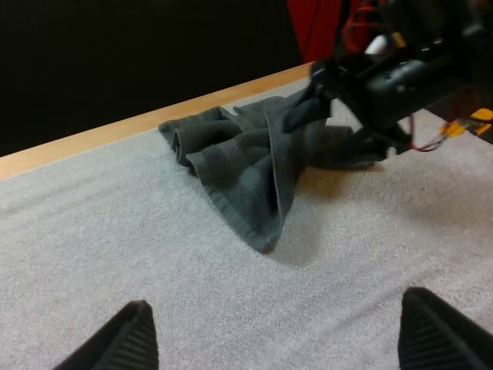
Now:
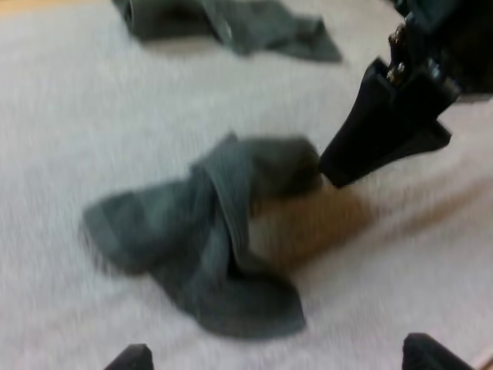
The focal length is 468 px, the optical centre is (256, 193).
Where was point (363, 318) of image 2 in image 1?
out of view
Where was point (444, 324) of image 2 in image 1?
out of view
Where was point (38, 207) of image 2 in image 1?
out of view
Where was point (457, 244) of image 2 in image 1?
out of view
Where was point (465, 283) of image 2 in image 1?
out of view
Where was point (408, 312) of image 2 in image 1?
out of view
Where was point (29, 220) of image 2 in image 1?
out of view
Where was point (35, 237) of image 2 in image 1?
out of view
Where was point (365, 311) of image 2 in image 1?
out of view
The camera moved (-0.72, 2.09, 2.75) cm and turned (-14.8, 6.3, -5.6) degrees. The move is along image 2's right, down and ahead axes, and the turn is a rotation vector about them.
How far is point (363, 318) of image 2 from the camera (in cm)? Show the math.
Same point in image 1: out of view, so can't triangulate
Depth ≈ 38.2 cm
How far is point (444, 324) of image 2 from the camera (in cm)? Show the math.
Same point in image 1: out of view, so can't triangulate
Depth ≈ 39.3 cm
